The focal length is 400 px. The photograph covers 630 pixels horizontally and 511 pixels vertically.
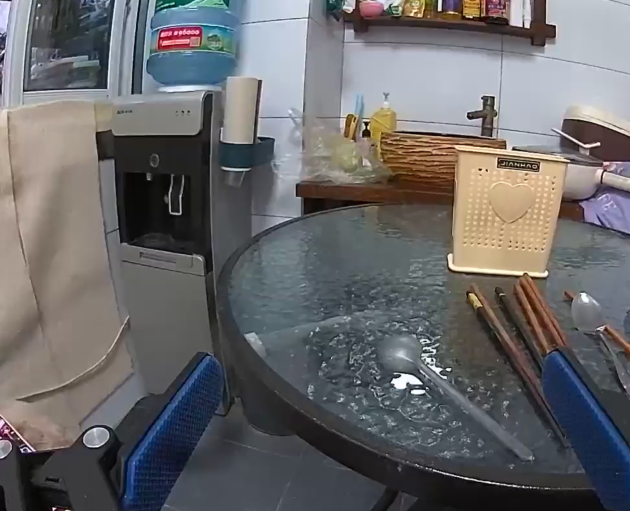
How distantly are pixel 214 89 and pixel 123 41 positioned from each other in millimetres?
376

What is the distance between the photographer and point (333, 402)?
265 millimetres

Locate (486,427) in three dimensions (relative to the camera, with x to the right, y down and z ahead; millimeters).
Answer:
(108, 115, 227)

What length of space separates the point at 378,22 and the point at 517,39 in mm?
517

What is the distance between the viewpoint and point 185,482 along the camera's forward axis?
0.95m

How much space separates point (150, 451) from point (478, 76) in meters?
1.50

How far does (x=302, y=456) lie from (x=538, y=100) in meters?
1.44

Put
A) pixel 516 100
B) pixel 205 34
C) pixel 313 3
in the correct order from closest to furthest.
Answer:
pixel 205 34 < pixel 313 3 < pixel 516 100

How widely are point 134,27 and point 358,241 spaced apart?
3.305ft

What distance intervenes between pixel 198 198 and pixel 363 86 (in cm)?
80.1

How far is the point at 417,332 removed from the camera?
35.1 centimetres

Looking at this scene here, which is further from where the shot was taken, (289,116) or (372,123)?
(372,123)

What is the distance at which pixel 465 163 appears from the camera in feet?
1.42

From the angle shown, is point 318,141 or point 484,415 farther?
point 318,141

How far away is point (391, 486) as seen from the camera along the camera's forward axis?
211 mm

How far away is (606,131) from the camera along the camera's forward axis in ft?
3.14

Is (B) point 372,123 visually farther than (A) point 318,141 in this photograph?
Yes

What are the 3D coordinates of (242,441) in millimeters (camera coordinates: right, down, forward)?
(-239, 566, 1122)

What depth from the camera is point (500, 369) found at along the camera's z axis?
0.29m

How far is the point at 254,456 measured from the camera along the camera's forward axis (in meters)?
1.06

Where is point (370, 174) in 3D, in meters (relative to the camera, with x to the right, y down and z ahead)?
(0.154, -0.230, 1.108)

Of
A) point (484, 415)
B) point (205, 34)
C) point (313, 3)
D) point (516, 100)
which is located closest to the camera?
point (484, 415)

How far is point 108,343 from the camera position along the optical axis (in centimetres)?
107.6
